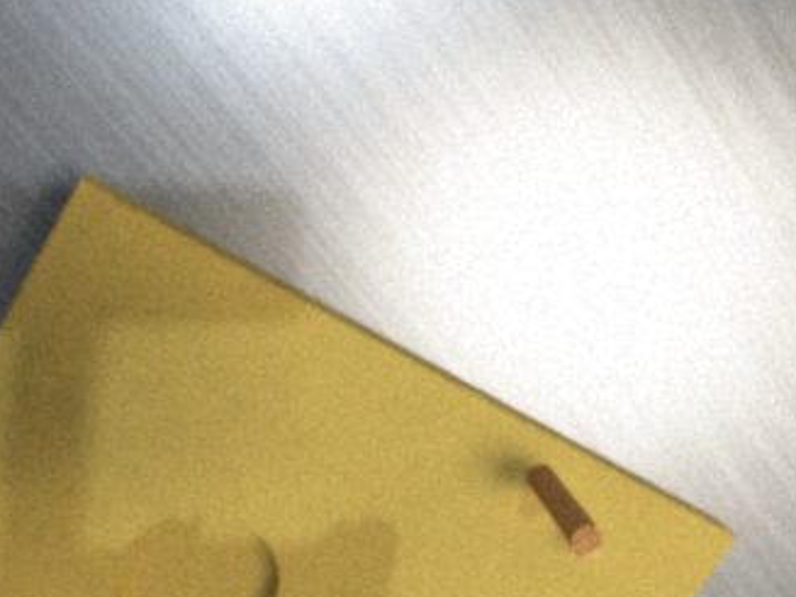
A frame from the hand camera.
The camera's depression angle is 70 deg.
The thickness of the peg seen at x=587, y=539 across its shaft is 0.006 meters.
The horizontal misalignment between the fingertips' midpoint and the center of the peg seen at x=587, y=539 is 0.054 meters.
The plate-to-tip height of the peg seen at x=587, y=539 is 0.026 meters.
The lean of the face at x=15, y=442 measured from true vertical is 90 deg.
